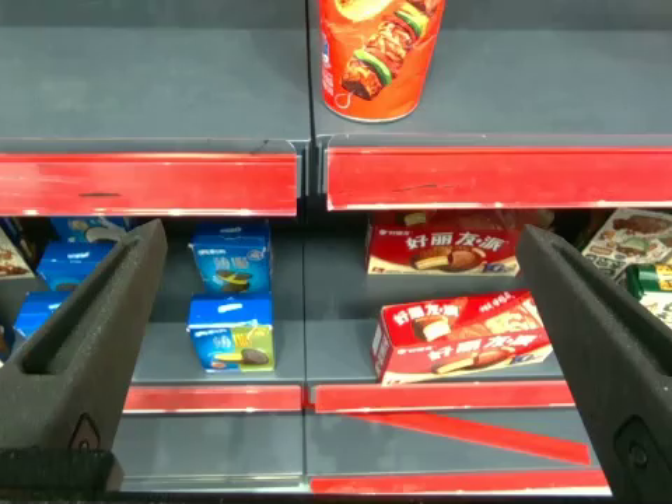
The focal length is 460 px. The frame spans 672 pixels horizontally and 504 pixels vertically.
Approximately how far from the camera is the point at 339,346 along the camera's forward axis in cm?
62.2

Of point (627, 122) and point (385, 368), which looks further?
point (385, 368)

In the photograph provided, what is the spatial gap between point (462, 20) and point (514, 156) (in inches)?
5.95

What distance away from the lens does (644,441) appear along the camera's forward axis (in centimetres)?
7.9

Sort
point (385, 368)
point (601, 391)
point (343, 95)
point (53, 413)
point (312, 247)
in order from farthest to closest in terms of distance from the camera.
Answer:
point (312, 247) → point (385, 368) → point (343, 95) → point (601, 391) → point (53, 413)

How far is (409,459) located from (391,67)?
78.2 centimetres

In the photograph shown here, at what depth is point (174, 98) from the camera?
11.93 inches

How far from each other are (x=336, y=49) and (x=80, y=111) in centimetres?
17.1

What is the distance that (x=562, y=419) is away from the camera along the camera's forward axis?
89.9 cm

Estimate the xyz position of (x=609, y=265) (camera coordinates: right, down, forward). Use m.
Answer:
(0.382, 0.019, 0.658)

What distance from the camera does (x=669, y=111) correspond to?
1.024ft

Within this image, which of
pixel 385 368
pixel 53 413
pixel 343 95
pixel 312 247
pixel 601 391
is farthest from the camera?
pixel 312 247

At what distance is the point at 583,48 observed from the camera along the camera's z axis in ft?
1.160

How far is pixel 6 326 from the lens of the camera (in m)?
0.577

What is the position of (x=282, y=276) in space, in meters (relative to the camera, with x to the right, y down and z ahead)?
(-0.081, 0.037, 0.685)

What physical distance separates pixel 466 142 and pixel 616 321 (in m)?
0.214

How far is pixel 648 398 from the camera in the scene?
0.254 feet

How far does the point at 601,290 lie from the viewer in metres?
0.100

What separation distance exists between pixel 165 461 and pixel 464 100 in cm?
81.2

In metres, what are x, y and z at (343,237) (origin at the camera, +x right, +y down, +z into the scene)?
(0.011, -0.023, 0.733)

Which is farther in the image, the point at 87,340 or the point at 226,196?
the point at 226,196

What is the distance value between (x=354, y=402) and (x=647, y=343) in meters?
0.556

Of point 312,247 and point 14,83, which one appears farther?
point 312,247
